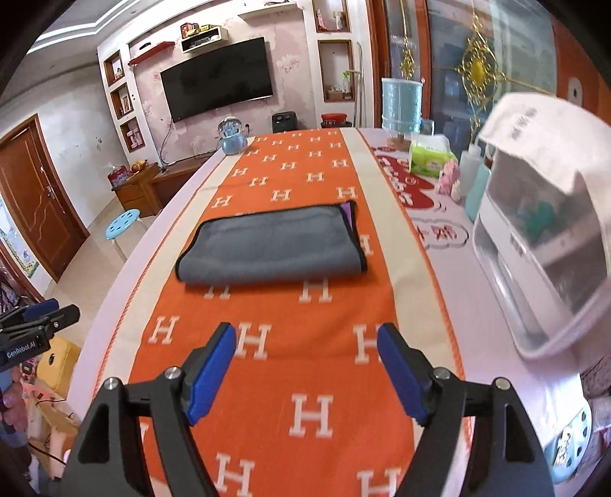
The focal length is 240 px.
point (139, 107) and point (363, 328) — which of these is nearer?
point (363, 328)

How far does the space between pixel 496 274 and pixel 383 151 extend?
56.0 centimetres

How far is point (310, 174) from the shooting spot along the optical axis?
584 millimetres

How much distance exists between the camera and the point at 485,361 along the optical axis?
0.693 feet

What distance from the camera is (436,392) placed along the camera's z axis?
6.3 centimetres

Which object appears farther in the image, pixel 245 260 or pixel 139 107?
pixel 139 107

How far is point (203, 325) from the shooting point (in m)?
0.30

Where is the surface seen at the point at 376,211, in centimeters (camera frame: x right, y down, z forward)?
(13.7, -10.0, 43.9)

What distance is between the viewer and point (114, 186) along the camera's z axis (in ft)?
5.89

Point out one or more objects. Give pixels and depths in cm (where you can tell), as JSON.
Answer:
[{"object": "blue container", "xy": [401, 105], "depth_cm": 55.9}, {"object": "white plastic box", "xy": [542, 244]}, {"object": "green tissue pack", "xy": [430, 157], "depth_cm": 50.7}]

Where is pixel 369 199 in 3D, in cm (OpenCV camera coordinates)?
(13.3, -13.4, 47.2)

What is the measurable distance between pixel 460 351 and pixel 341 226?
0.27 m

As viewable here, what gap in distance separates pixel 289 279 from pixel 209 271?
127 mm

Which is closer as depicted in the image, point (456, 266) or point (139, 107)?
point (456, 266)

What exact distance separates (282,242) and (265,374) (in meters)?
0.21

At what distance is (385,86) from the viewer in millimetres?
559

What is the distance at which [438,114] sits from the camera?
0.66 meters

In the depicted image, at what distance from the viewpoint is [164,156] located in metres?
2.14
